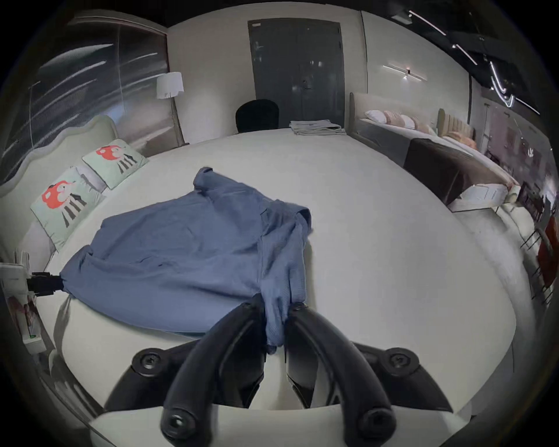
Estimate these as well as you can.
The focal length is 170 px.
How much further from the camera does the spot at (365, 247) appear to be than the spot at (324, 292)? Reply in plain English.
The depth gap between the spot at (324, 292) and the farther spot at (365, 247) is 0.045 meters.

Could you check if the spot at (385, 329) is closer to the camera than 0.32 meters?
Yes.

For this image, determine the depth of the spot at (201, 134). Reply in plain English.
The spot at (201, 134) appears at a camera distance of 2.268 meters.

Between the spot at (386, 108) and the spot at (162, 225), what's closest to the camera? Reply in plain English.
In this photo, of the spot at (386, 108) and the spot at (162, 225), the one closer to the camera is the spot at (162, 225).

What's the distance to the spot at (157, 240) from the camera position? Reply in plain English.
From where the picture was taken, the spot at (157, 240) is about 0.234 meters away.

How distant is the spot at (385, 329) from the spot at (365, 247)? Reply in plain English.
Taking depth into account, the spot at (365, 247) and the spot at (385, 329) are 0.125 meters apart.

